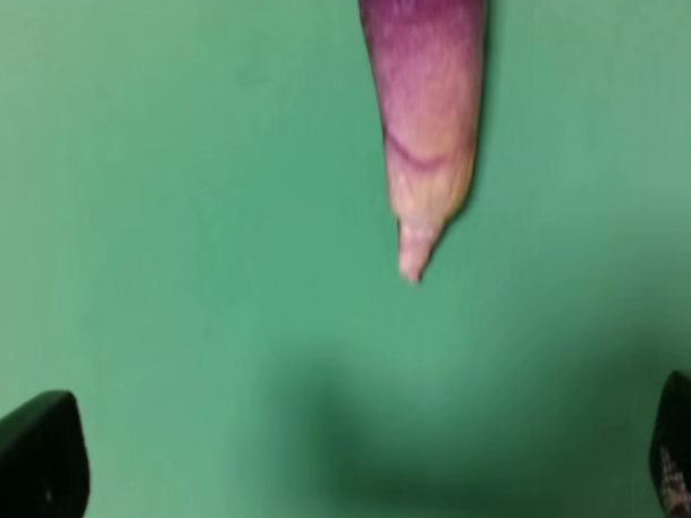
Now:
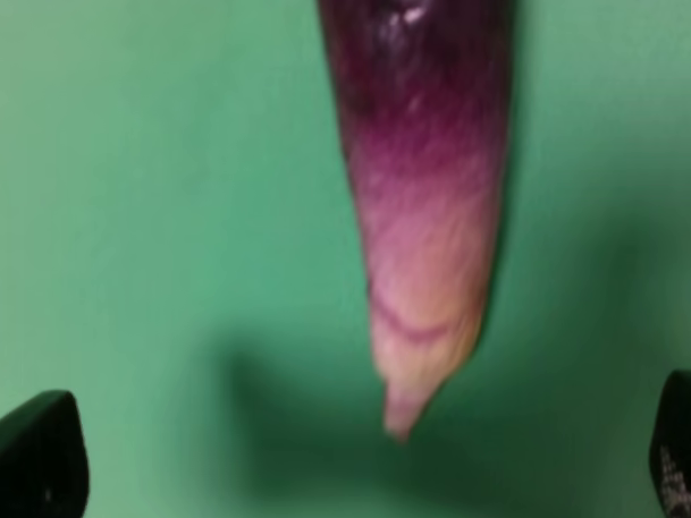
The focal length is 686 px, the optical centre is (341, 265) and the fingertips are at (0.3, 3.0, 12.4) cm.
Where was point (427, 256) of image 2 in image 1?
[428, 92]
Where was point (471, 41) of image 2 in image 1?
out of view
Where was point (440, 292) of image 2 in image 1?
[439, 124]
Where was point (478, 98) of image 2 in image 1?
out of view
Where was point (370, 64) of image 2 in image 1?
out of view
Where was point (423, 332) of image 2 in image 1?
[428, 162]
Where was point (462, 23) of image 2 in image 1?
out of view
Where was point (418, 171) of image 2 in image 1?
[418, 19]
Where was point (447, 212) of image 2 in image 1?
[441, 53]
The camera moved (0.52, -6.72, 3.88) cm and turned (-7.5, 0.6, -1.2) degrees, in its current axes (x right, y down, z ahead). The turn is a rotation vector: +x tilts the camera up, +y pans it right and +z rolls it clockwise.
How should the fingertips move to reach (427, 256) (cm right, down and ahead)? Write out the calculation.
Same point in image 1: (428, 92)
Lens distortion: small
Without the rotation = (428, 92) rotated by (7.5, -0.6, 1.2) degrees = (429, -5)
Disparity in y = -5 − 256 = -261 px
Pixels from centre = -5 − 265 = -270 px
Depth = (focal length × move down − pixels from centre × move ahead) / disparity = (686 × (-6.72) − (-270) × 3.88) / (-261) = (-4609.92 − (-1047.6)) / (-261) = -3562.32 / (-261) = 13.6 cm
Right of the camera = (x − centre x) × depth / focal length = (427 − 341) × 13.6 / 686 = 1.7 cm
Down from the camera = (y − centre y) × depth / focal length = (256 − 265) × 13.6 / 686 = -0.2 cm
From the fingertips = (right, down, depth) − fingertips = (1.7, -0.2, 13.6) − (0.3, 3.0, 12.4) = (1.4, -3.2, 1.2) cm
Is that point where the fingertips would close? no
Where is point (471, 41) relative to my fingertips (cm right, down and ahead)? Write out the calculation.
Same point in image 1: out of view, so can't triangulate
Depth ≈ 12.1 cm
Right of the camera = (x − centre x) × depth / focal length = (471 − 341) × 12.1 / 686 = 2.3 cm
Down from the camera = (y − centre y) × depth / focal length = (41 − 265) × 12.1 / 686 = -4.0 cm
From the fingertips = (right, down, depth) − fingertips = (2.3, -4.0, 12.1) − (0.3, 3.0, 12.4) = (2.0, -7.0, -0.3) cm
Is that point where the fingertips would close? no
